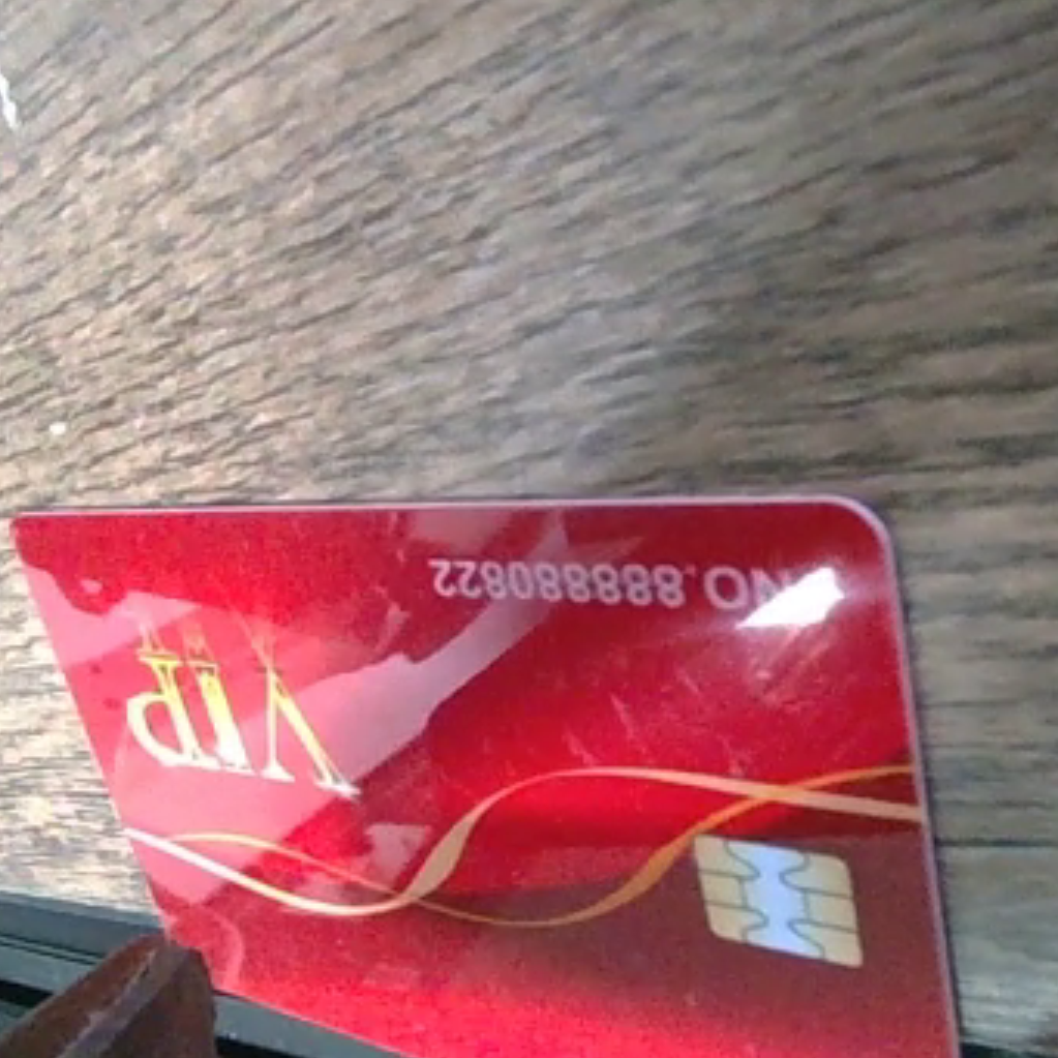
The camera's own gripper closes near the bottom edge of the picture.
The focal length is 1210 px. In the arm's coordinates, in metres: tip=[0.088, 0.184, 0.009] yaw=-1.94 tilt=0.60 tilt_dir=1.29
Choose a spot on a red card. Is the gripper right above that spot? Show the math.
Red card: pixel (525, 792)
Where the gripper would land: (566, 1006)
Gap right in the picture ≈ -0.003 m
Gap up in the picture ≈ 0.020 m
Picture right, in the arm's axes = (cos(yaw), sin(yaw)) = (cos(-1.94), sin(-1.94)) = (-0.361, -0.933)
Picture up, in the arm's axes = (-sin(yaw), cos(yaw)) = (0.933, -0.361)
Move = gap right × picture right + gap up × picture up = -0.003 × (-0.361, -0.933) + 0.020 × (0.933, -0.361) = (0.020, -0.004) m
Goal = tip + move = (0.088, 0.184) + (0.020, -0.004) = (0.108, 0.180) m
Length of the move = √(0.020² + (-0.004)²) = 0.02040 m
Lined up (within 0.02 m)? 0.02040 ≥ 0.02, so no
